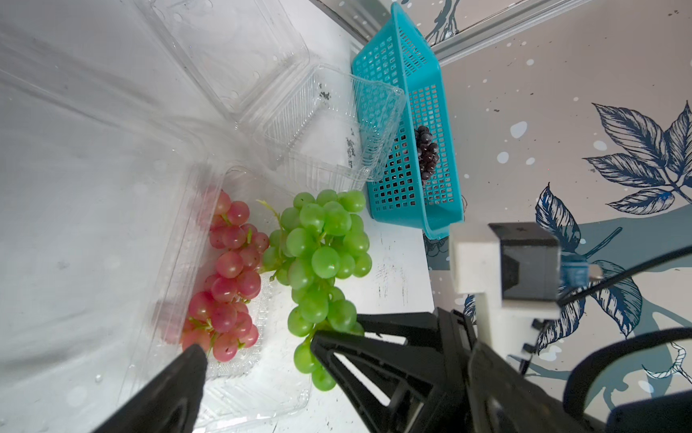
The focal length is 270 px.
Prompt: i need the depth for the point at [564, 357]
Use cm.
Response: The distance between the lens and the point at [564, 357] is 58.2 centimetres.

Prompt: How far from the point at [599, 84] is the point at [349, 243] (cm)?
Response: The real-world distance between the point at [349, 243] and the point at [599, 84] is approximately 62.3 centimetres.

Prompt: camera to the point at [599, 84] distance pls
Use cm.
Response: The distance from the camera to the point at [599, 84] is 51.3 centimetres.

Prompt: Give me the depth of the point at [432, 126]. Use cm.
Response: The camera's distance to the point at [432, 126] comes out to 61.2 centimetres.

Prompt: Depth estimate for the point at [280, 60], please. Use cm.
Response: The picture puts the point at [280, 60] at a depth of 33.4 centimetres.

